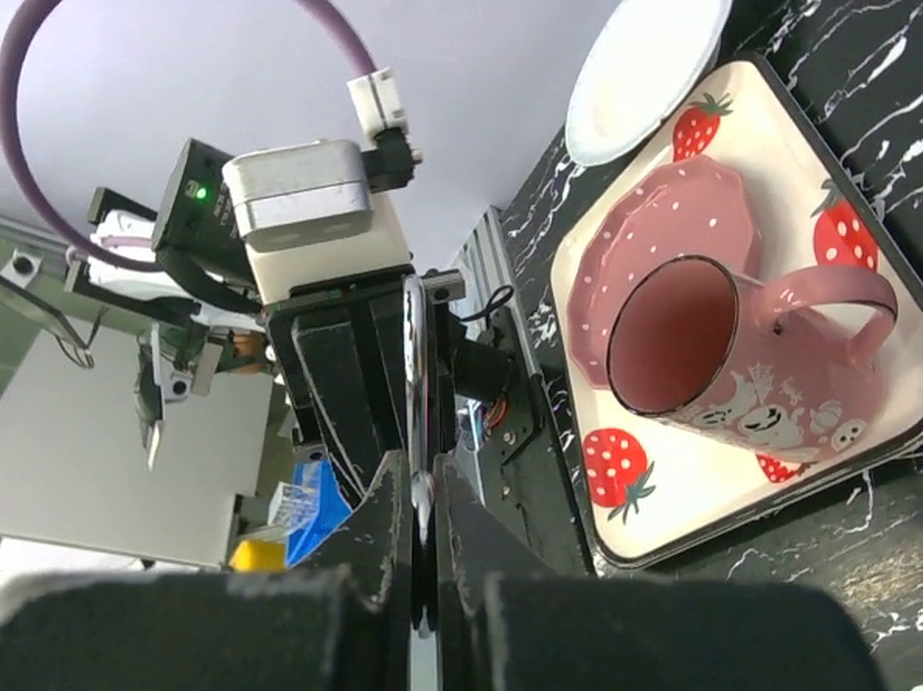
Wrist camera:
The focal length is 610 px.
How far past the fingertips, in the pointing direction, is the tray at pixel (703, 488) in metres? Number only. 0.124
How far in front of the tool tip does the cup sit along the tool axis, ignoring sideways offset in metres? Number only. 0.102
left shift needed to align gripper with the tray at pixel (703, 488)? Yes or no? no
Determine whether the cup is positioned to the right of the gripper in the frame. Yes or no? yes
